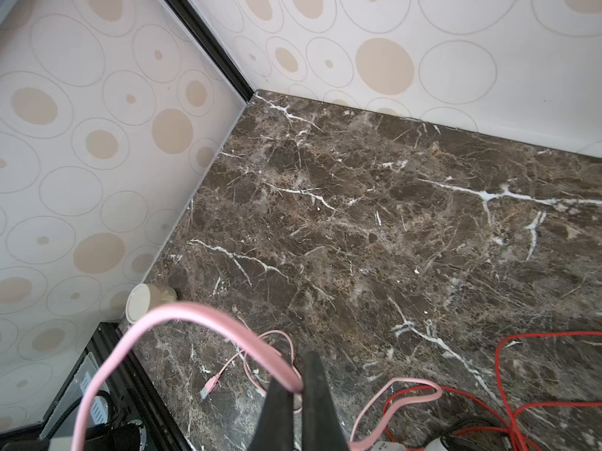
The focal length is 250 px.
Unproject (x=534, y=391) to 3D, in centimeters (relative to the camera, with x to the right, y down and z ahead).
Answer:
(27.9, 18.6, 30.7)

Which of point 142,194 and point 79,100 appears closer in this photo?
point 79,100

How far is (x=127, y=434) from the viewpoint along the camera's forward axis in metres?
0.488

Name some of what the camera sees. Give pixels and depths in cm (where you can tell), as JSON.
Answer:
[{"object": "pink cable", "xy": [188, 312]}, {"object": "small round white lid", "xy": [143, 303], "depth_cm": 53.2}]

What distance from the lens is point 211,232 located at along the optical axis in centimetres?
61.6

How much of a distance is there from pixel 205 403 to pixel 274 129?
573 mm

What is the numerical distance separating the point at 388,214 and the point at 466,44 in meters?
0.241

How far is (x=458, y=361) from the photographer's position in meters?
0.346

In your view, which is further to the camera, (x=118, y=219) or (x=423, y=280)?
(x=118, y=219)

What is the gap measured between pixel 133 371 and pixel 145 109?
57.2 centimetres

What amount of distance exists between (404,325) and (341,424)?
16.6 cm

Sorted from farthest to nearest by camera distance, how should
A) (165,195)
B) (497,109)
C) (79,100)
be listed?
(165,195)
(79,100)
(497,109)

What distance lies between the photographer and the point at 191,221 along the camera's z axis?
659 millimetres

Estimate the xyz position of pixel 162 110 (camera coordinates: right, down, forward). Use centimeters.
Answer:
(-33.7, -26.3, 61.1)

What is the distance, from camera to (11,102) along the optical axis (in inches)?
16.85

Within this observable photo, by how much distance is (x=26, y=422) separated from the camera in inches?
25.21

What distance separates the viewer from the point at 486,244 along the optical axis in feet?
1.219

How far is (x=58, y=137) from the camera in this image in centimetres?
48.9
